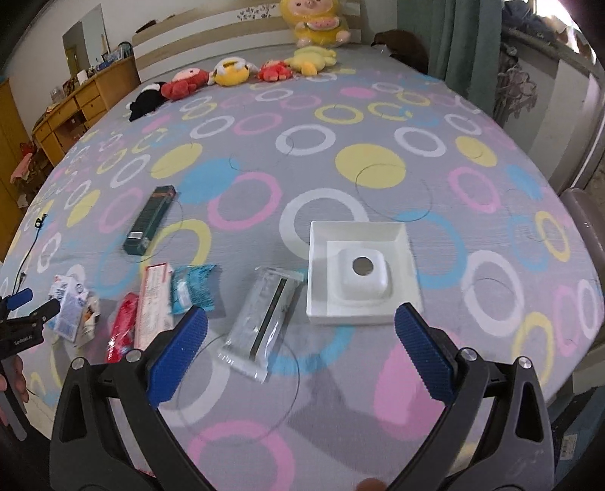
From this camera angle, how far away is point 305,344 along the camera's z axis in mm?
190

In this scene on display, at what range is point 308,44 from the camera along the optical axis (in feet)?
3.313

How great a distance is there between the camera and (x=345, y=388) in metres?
0.164

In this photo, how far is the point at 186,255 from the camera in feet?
0.834

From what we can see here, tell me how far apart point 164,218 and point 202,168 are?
0.367 ft

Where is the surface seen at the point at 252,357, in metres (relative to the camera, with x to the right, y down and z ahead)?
(-0.043, 0.097, 0.178)

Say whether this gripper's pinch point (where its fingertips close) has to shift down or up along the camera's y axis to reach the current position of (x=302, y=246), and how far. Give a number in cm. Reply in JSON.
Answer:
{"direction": "up", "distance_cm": 3.3}

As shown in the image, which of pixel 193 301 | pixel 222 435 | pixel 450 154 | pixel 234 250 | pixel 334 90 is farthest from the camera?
pixel 334 90

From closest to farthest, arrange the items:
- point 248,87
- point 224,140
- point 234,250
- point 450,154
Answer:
point 234,250, point 450,154, point 224,140, point 248,87

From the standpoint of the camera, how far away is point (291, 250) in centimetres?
25.0

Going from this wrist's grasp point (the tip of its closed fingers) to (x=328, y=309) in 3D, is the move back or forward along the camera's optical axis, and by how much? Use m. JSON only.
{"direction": "forward", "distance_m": 0.079}

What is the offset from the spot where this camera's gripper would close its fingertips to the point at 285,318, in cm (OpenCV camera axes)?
(-1.7, 3.3, 7.6)

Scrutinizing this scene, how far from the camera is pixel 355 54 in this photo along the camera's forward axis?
0.913 meters

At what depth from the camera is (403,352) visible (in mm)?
176

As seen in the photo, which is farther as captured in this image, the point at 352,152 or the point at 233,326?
the point at 352,152

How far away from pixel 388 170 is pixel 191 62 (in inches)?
72.32

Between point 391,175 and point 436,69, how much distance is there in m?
1.115

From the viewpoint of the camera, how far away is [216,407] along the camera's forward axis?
0.504 ft

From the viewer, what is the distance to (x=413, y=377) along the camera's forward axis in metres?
0.162

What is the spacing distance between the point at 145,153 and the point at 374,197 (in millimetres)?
505

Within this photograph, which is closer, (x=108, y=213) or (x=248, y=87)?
(x=108, y=213)

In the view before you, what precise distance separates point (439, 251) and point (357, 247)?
0.099 meters

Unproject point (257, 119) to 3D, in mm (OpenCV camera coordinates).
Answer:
(-97, -265, 447)

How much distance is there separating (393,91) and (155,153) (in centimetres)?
65.6

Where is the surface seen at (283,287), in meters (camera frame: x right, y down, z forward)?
(-0.018, 0.041, 0.212)

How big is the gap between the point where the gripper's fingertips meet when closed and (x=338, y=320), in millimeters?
80

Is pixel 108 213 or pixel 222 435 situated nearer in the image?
pixel 222 435
